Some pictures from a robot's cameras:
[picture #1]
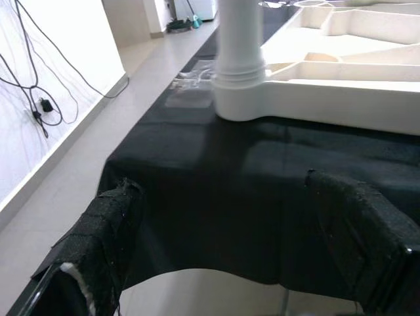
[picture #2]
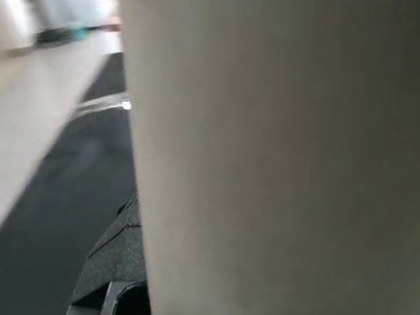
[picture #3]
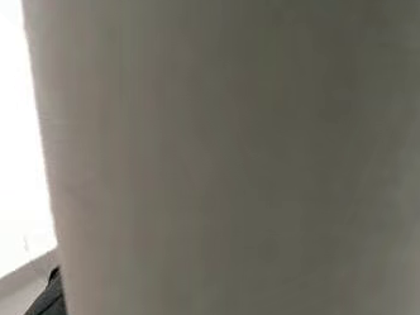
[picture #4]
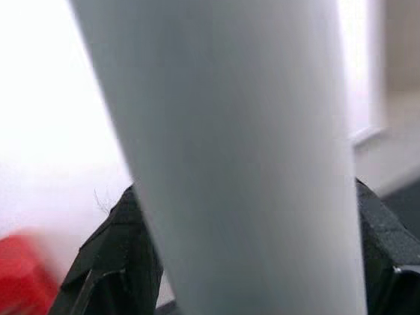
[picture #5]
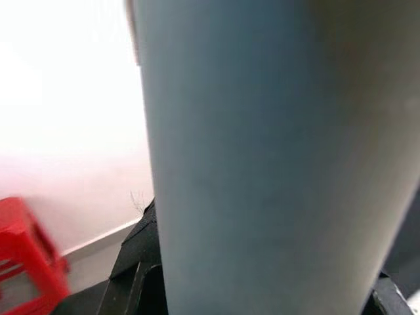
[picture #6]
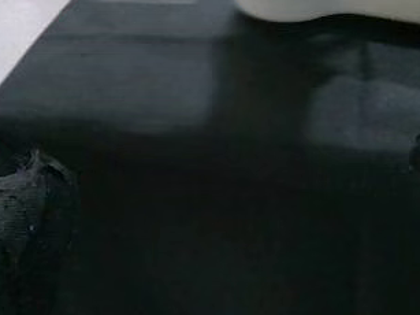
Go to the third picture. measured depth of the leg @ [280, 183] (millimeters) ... 43
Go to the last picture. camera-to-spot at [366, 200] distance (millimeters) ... 207
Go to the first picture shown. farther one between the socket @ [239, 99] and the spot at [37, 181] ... spot at [37, 181]
